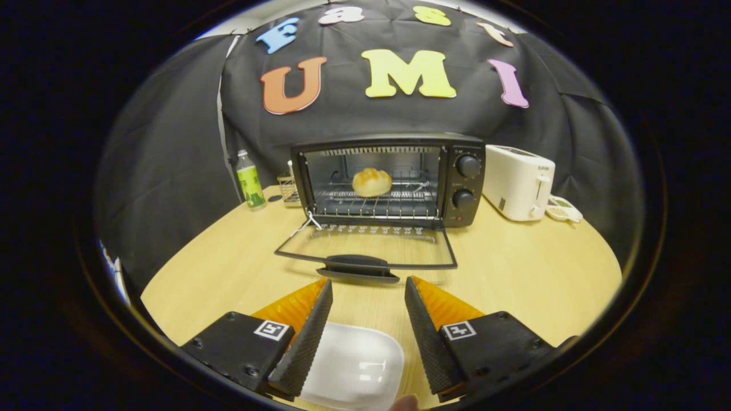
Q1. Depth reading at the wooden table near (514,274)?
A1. 19.9 centimetres

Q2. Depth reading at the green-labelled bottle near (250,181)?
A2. 45.3 centimetres

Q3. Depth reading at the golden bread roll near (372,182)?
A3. 33.0 centimetres

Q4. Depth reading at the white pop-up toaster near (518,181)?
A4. 27.8 centimetres

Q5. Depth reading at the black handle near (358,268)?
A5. 22.5 centimetres

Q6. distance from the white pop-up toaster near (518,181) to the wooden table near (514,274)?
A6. 20.8 centimetres

